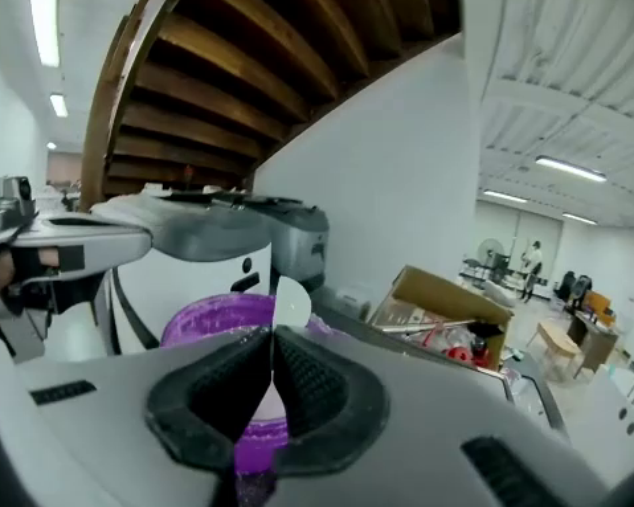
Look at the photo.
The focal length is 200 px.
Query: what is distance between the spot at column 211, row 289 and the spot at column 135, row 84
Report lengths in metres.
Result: My estimate is 1.036 metres.
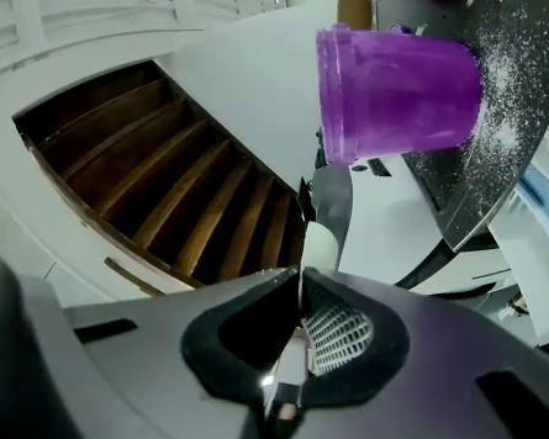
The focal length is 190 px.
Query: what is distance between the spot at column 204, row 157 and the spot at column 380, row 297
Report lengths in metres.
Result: My estimate is 1.571 metres.
